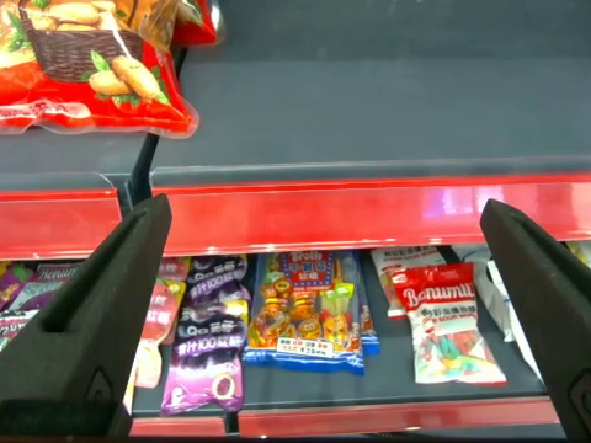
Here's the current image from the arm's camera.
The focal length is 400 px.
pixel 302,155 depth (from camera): 236 mm
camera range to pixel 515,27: 340 mm
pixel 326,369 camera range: 475 mm
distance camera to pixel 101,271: 92 mm
